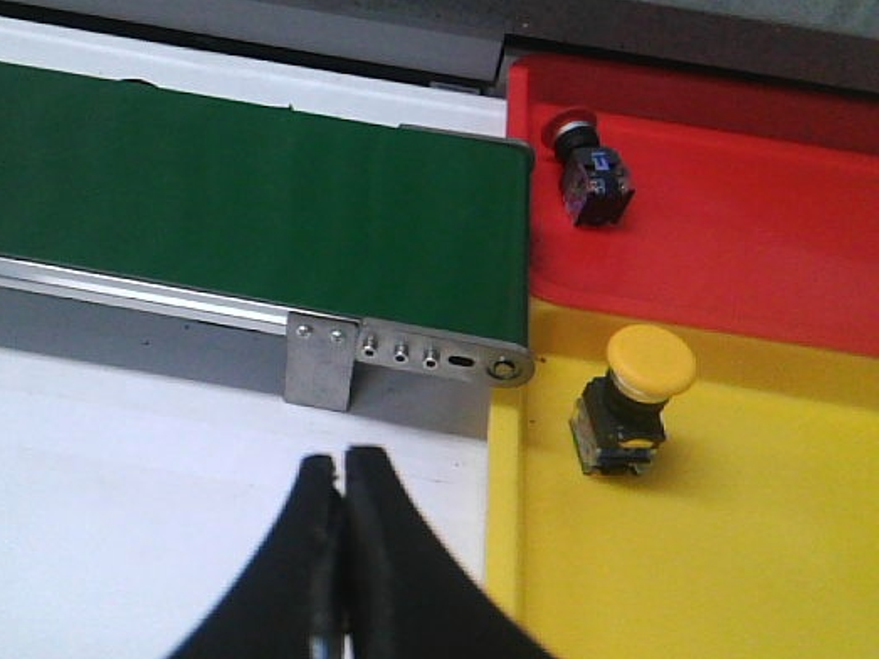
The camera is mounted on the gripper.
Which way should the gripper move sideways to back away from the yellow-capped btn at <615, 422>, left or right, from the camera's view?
left
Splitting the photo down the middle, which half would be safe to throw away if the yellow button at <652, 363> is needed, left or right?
left
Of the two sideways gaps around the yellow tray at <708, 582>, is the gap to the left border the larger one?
yes
